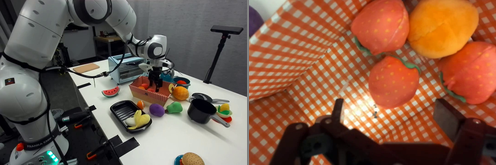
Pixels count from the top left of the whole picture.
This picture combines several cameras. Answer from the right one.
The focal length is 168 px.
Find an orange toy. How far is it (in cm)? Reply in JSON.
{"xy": [443, 27], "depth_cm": 13.8}
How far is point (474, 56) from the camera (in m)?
0.143
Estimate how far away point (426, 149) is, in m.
0.091
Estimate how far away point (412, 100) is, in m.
0.206
